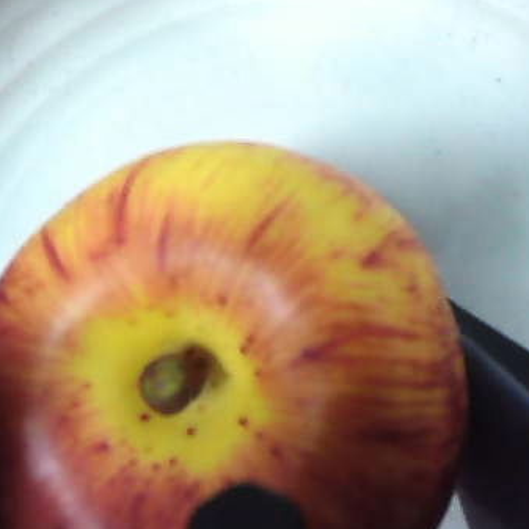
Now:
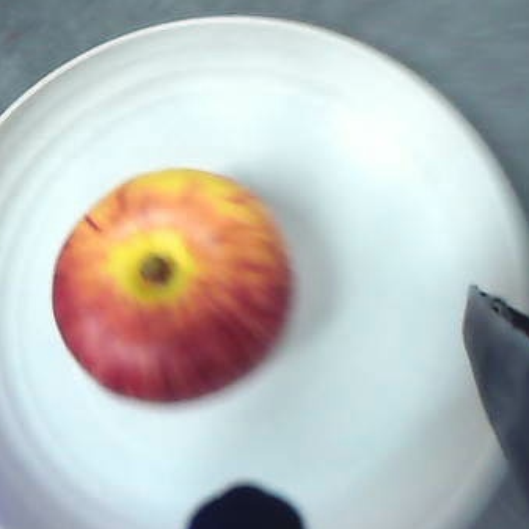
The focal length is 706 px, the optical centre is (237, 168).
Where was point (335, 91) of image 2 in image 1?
[499, 12]
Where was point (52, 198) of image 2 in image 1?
[24, 162]
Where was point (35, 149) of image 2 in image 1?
out of view
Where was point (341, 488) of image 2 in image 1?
out of view
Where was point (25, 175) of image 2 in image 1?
out of view
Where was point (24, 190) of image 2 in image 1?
out of view
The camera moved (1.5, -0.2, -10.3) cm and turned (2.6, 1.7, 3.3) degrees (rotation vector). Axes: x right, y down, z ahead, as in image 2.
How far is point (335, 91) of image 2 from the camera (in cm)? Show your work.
Same point in image 1: (499, 12)
Lens distortion: small
Without the rotation = (499, 12) rotated by (-2.6, -1.7, -3.3) degrees = (465, 33)
Parallax in x = 465 - 335 = 130 px
Pixels from centre = 465 - 237 = 228 px
Depth = (focal length * move right - pixels from centre * move ahead) / parallax = (706 * 1.5 - 228 * (-10.3)) / 130 = (1059 - (-2348.4)) / 130 = 3407.4 / 130 = 26.2 cm
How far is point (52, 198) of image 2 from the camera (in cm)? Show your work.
Same point in image 1: (24, 162)
Lens distortion: small
Without the rotation = (24, 162) rotated by (-2.6, -1.7, -3.3) degrees = (2, 207)
Parallax in x = 2 - 52 = -50 px
Pixels from centre = 2 - 237 = -235 px
Depth = (focal length * move right - pixels from centre * move ahead) / parallax = (706 * 1.5 - (-235) * (-10.3)) / (-50) = (1059 - 2420.5) / (-50) = -1361.5 / (-50) = 27.2 cm
